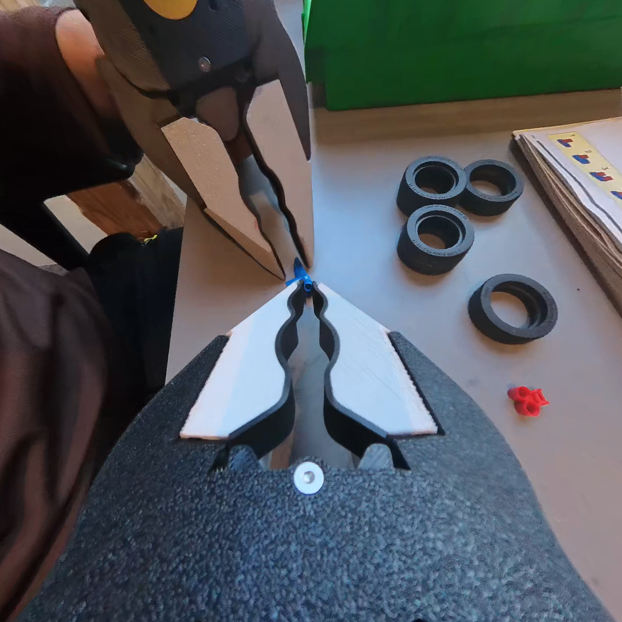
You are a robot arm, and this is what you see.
How far is the surface at (419,82) from where the picture was taken?
22.6 centimeters.
what depth is the surface at (458,268) at
18.0 centimeters.
does the camera sit more than 60 centimeters from the surface at (152,299)
Write 1 for yes and 0 for no.
0
how far the surface at (458,268) from the surface at (602,100)
22.7 centimeters.
Compute the depth of the surface at (602,100) in camera coordinates.
23.1 centimeters.
How far does the surface at (248,160) lie from the point of view of this shot?
23.2 centimeters.
